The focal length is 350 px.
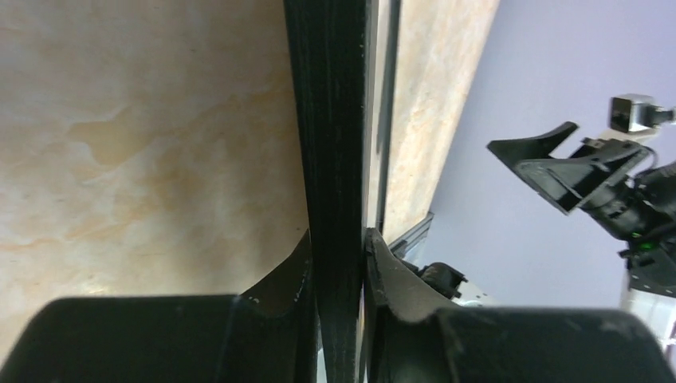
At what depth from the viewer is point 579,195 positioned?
0.385 meters

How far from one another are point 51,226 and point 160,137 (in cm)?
6.9

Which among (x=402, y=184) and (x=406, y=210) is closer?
(x=402, y=184)

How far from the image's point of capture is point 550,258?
83.9cm

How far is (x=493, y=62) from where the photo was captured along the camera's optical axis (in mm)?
827

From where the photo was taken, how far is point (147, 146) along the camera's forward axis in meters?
0.195

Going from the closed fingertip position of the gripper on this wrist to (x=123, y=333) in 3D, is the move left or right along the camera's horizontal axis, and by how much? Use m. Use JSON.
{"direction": "left", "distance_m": 0.020}

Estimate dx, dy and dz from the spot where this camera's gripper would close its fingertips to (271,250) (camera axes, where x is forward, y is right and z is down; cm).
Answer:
(19.2, -7.2, 3.9)

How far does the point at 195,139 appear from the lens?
0.722ft

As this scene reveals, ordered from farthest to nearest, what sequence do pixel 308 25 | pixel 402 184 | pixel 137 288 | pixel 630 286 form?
pixel 402 184 > pixel 630 286 > pixel 137 288 > pixel 308 25

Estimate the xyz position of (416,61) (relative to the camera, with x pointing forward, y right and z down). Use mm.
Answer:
(473, 100, -178)

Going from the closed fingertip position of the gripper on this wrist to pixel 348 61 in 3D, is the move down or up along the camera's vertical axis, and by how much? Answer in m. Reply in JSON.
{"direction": "up", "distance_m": 0.046}

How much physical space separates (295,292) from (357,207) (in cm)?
2.7

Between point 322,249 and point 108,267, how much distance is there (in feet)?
0.557

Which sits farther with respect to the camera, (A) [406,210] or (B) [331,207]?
(A) [406,210]

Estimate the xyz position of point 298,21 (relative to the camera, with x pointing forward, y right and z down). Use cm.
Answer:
(6.5, -0.9, -3.2)

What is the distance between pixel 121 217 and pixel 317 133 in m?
0.172

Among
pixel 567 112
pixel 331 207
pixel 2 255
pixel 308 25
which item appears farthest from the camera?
pixel 567 112

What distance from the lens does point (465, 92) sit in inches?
30.17

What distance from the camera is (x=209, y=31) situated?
199mm

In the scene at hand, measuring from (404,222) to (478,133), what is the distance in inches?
13.07

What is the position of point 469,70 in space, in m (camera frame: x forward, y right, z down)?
(0.735, 0.270, -0.259)

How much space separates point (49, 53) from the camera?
0.144m

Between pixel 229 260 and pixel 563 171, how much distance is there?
364 mm

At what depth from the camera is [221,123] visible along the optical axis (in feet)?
0.760

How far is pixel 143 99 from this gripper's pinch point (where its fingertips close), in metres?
0.132

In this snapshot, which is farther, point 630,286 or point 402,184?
point 402,184
